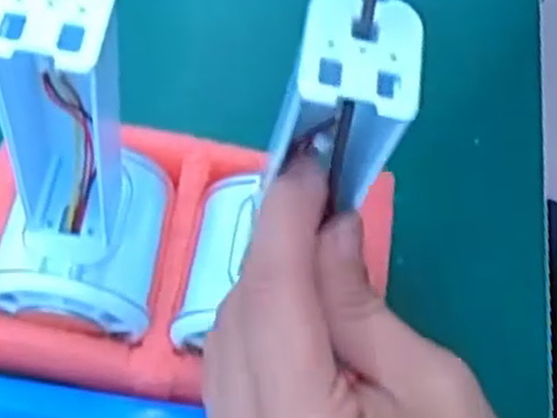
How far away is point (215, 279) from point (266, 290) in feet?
0.266

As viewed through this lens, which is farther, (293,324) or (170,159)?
(170,159)

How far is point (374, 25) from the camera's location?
190mm

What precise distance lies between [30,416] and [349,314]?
0.457 feet

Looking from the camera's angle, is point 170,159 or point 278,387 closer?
point 278,387

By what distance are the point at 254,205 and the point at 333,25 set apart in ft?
0.311

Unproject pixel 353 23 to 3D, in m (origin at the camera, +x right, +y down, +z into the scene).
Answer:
(0.016, -0.041, 0.189)

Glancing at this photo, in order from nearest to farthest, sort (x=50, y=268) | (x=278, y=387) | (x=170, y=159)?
(x=278, y=387) < (x=50, y=268) < (x=170, y=159)

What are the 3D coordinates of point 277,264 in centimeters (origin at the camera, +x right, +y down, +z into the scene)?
(0.0, 1.3, 18.9)

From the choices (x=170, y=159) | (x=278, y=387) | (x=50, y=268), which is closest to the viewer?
(x=278, y=387)

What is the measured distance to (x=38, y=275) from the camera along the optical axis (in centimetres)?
24.9

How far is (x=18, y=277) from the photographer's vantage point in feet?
0.824

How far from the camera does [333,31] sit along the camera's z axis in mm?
187

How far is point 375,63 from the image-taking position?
0.609 feet

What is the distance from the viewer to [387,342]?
0.208 metres

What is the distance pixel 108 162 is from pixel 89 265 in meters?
0.038

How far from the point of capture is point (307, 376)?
180 millimetres

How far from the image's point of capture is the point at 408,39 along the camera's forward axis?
0.189 m

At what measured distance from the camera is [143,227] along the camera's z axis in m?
0.274

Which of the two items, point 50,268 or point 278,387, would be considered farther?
point 50,268

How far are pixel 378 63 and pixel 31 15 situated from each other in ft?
0.246

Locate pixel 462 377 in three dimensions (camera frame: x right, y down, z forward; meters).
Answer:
(0.044, 0.040, 0.205)
